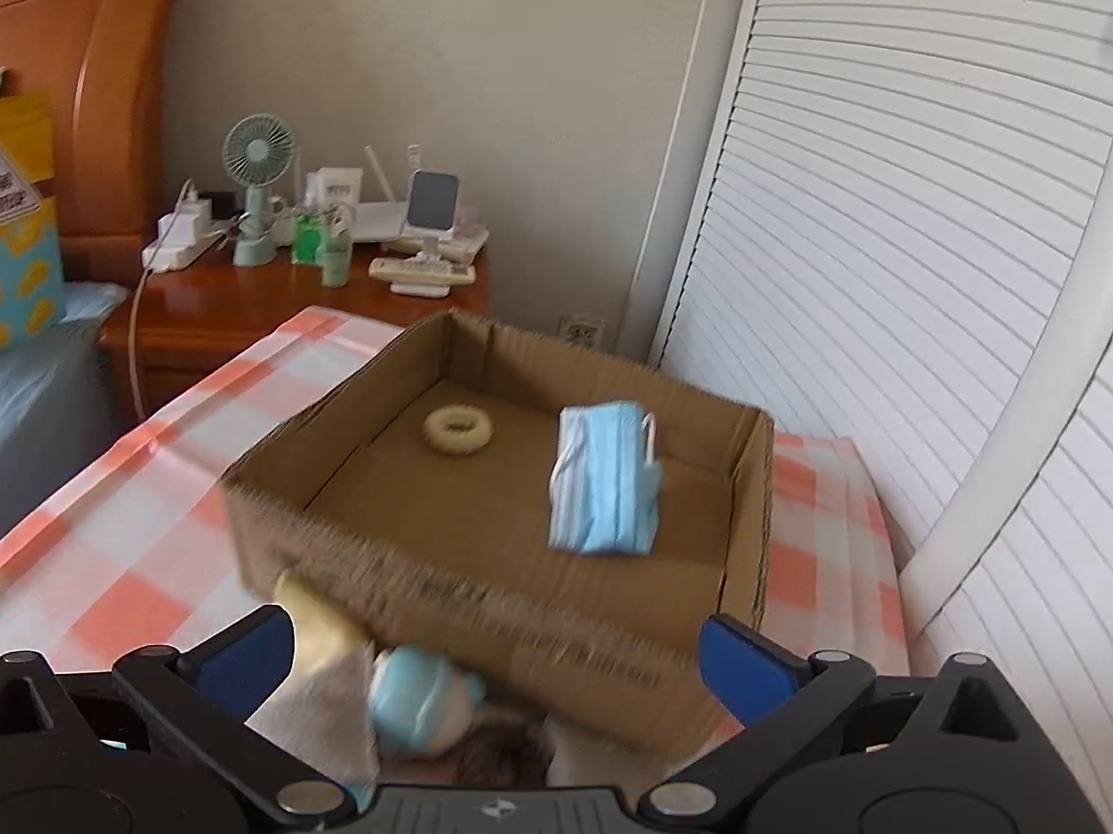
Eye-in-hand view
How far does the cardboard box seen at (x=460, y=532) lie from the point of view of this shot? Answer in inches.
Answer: 14.2in
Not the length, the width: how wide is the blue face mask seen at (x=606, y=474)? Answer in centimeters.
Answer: 6.5cm
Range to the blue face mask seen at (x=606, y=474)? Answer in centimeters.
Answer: 35.5cm
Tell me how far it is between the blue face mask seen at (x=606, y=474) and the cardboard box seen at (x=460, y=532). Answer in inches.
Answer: 3.5in
